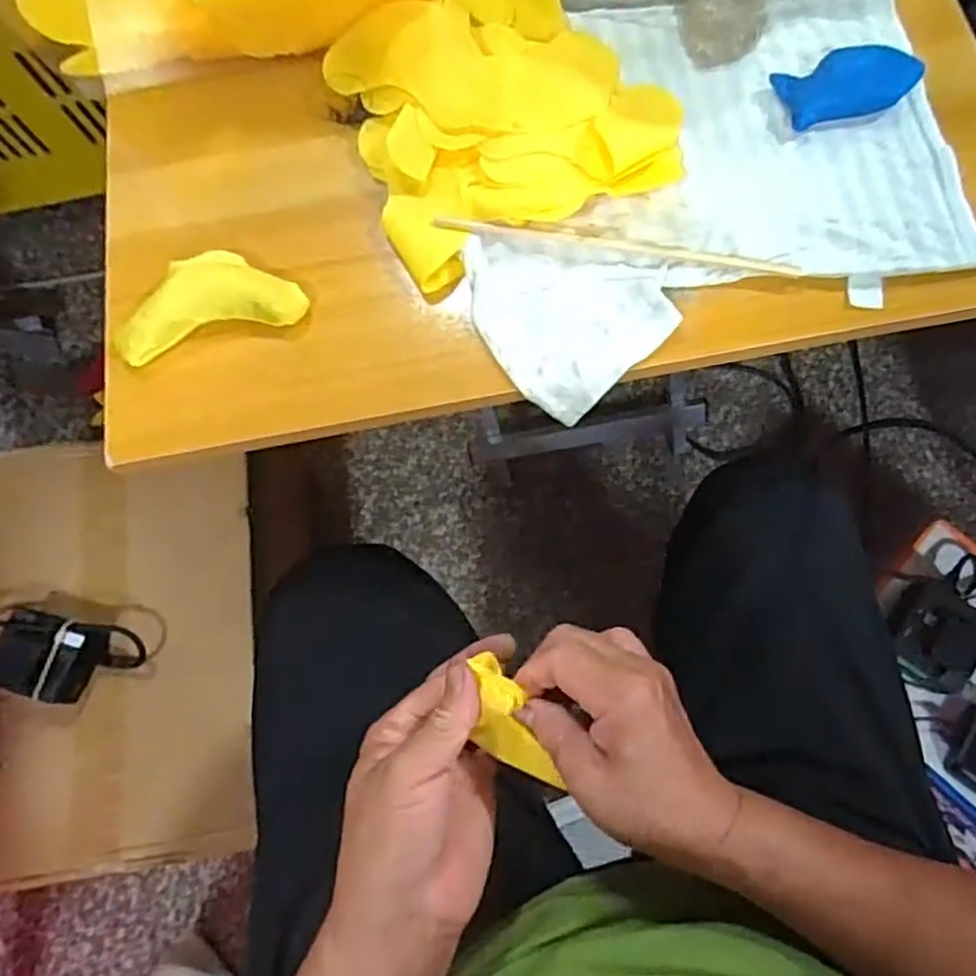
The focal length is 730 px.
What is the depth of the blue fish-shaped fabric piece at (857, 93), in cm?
48.7
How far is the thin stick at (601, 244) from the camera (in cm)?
45.2
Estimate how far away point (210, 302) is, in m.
0.431
